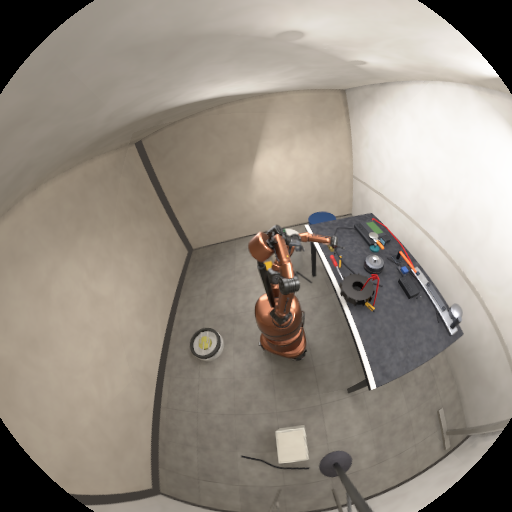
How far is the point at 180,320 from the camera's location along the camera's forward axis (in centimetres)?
251.8

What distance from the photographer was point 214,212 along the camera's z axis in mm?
3361

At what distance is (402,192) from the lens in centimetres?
171.3

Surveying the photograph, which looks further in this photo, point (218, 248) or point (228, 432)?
point (218, 248)

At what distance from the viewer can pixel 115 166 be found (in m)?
1.83

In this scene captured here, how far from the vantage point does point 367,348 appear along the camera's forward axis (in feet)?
3.09

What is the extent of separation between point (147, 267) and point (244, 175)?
2177 mm

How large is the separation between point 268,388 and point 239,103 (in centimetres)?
380.6

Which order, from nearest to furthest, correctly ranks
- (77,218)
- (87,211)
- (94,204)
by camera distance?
(77,218), (87,211), (94,204)

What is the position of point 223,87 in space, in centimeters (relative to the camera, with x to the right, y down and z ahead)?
(-31.1, -161.1, 119.6)

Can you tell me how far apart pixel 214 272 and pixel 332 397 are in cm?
261.8

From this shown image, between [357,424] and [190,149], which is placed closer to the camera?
[357,424]

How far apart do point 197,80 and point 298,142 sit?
2188 millimetres

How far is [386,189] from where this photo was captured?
2.04 meters

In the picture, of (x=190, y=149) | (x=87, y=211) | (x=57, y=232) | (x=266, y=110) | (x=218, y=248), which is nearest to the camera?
(x=57, y=232)

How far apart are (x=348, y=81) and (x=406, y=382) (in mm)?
3553

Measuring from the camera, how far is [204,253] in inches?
144.09

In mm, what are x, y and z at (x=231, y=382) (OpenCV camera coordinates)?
(-277, 1429, 1705)

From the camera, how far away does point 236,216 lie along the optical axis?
11.333 feet

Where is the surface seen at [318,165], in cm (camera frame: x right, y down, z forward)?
(111.4, -161.3, 284.7)

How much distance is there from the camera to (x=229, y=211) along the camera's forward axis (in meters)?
3.37

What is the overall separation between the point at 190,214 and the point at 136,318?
2.18 m
